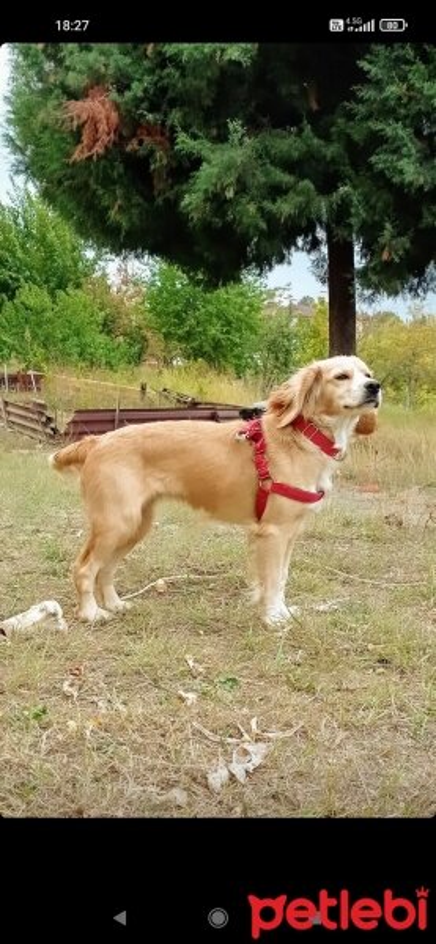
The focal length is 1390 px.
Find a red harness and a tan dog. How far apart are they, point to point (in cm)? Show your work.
Red harness: at (263, 466), depth ≈ 294.6 cm
Tan dog: at (218, 477), depth ≈ 294.1 cm
Offset in the image plane ≈ 10.0 cm
Depth offset = 294.6 - 294.1 = 0.5 cm
Total distance = √(offset in the image plane² + depth offset²) = √(10.0² + 0.5²) = 10.0 cm
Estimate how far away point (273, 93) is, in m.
1.98
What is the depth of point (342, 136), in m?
1.98
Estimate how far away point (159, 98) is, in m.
1.96
